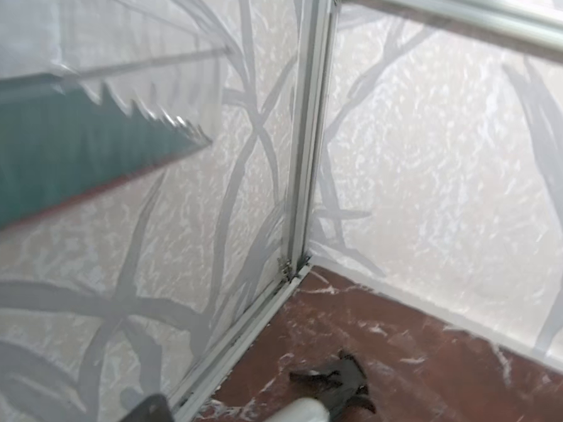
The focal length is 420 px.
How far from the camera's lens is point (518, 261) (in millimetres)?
523

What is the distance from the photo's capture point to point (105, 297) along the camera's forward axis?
1.347 ft

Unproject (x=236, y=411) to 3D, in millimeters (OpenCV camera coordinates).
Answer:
(-40, 193, 478)

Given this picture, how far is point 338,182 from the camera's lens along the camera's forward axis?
2.035 ft

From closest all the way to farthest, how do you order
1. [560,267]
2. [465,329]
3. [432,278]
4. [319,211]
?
1. [560,267]
2. [465,329]
3. [432,278]
4. [319,211]

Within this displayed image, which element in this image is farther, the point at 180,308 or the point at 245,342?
the point at 245,342

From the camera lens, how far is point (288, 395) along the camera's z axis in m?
0.493

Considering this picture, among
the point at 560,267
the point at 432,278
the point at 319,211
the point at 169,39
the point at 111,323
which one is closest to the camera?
the point at 169,39

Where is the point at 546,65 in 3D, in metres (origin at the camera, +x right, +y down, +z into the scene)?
(0.290, -0.149, 0.405)

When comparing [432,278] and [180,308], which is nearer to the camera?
[180,308]

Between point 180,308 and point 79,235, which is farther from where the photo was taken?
point 180,308

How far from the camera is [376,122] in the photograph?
0.546m

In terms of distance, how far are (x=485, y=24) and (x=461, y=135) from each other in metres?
0.133

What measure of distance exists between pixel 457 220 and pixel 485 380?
0.192 meters

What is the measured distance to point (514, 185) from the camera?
0.482 m

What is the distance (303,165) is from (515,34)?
320 millimetres

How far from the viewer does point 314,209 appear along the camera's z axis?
66.5cm

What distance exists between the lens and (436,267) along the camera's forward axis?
23.43 inches

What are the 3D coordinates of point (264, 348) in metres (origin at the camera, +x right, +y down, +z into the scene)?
(-0.014, 0.153, 0.540)

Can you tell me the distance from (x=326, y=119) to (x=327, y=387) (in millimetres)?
317

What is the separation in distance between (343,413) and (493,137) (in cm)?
34.4

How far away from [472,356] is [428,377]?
75 millimetres

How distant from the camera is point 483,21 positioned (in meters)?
0.401
